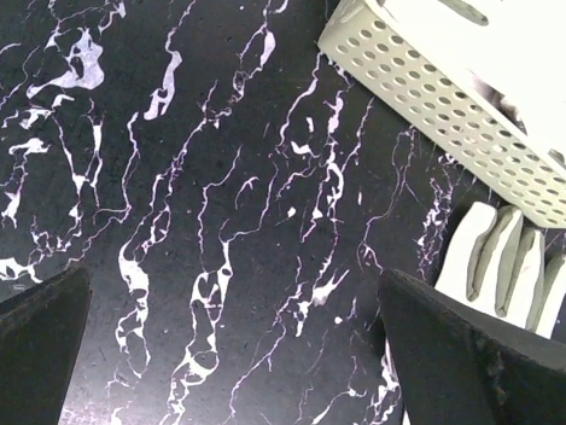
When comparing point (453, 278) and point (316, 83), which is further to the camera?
point (453, 278)

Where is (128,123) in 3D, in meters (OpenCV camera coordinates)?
(-0.103, -0.059, 0.307)

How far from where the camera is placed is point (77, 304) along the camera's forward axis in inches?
5.26

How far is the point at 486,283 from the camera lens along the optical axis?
41.0 centimetres

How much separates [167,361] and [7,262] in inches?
4.75

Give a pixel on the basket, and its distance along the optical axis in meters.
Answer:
(438, 83), 0.329 meters

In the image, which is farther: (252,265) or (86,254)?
(252,265)

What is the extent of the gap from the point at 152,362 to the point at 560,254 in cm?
37.1

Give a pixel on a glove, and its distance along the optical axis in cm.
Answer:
(505, 265), 42.1 cm

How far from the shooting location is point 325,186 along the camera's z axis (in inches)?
14.39

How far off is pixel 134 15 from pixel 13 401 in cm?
28.1

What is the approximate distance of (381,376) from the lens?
0.380 metres

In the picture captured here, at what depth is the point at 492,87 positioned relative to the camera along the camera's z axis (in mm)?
372

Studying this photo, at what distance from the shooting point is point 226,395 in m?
0.328

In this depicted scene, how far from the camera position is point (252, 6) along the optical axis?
13.64 inches

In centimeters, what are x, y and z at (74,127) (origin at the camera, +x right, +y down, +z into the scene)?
(-13.4, -5.5, 29.3)

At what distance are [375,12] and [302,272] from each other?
0.181 metres

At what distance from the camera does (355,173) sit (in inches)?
14.83

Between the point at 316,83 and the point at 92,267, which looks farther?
the point at 316,83
